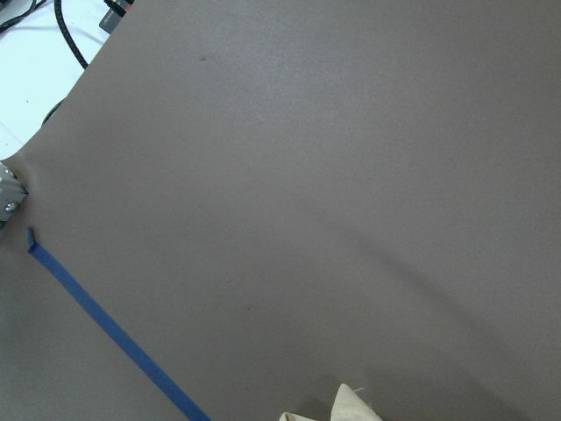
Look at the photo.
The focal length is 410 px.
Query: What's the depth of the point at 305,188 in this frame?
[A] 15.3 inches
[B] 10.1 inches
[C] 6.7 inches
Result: [B]
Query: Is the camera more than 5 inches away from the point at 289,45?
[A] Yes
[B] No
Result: [A]
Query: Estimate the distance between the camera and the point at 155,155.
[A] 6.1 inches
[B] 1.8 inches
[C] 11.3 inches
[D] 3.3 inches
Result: [C]
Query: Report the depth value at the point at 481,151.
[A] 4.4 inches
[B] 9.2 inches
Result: [B]
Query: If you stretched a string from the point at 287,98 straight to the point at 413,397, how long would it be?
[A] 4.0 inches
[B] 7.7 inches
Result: [B]
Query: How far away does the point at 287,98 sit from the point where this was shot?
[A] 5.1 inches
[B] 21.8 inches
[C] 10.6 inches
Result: [C]
